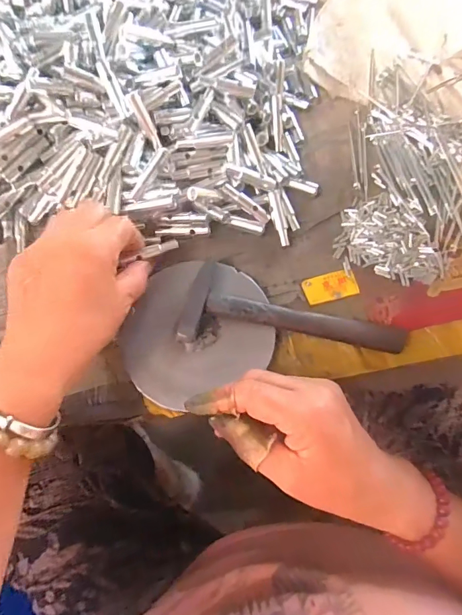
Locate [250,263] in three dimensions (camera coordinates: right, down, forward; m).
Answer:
(0.018, -0.040, 0.378)

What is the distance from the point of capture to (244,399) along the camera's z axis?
0.898 feet

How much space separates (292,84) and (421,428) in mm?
392

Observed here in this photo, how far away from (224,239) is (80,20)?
0.235 metres

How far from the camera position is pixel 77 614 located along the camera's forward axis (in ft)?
1.357

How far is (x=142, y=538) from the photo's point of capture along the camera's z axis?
0.454 m

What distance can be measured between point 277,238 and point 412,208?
12.8 cm

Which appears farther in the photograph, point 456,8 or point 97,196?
point 456,8

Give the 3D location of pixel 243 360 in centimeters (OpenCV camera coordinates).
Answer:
(1.0, 4.2, 33.6)

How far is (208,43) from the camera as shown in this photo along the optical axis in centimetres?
39.6

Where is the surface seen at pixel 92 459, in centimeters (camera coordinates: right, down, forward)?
(-15.1, 16.7, 46.0)

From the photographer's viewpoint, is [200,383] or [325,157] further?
[325,157]

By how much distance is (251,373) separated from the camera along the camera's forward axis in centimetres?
29.9

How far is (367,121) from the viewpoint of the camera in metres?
0.425

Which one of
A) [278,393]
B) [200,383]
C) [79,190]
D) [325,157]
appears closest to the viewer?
[278,393]

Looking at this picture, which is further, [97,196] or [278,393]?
[97,196]

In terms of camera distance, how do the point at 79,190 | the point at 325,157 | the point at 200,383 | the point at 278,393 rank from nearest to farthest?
1. the point at 278,393
2. the point at 200,383
3. the point at 79,190
4. the point at 325,157

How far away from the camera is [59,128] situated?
380 mm

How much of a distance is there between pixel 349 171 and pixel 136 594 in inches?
18.55

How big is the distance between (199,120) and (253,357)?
20.9 cm

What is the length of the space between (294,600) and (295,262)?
10.15 inches

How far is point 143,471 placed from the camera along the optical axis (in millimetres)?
498

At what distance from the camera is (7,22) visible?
38.3 centimetres
